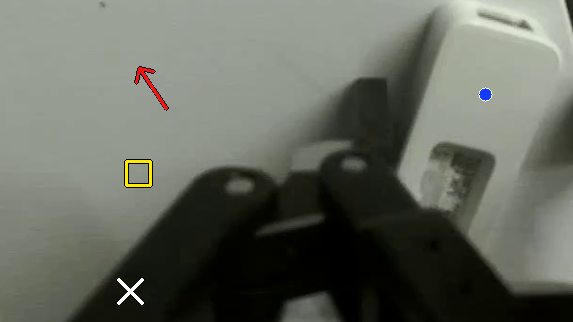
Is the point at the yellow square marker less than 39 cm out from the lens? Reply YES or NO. YES
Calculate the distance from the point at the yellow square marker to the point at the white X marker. Around 7.9 cm, point to point.
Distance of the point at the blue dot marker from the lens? It's about 14.5 cm away.
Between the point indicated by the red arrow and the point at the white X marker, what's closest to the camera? The point at the white X marker sits closer.
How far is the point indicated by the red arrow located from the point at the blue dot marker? Roughly 7.9 cm in a straight line.
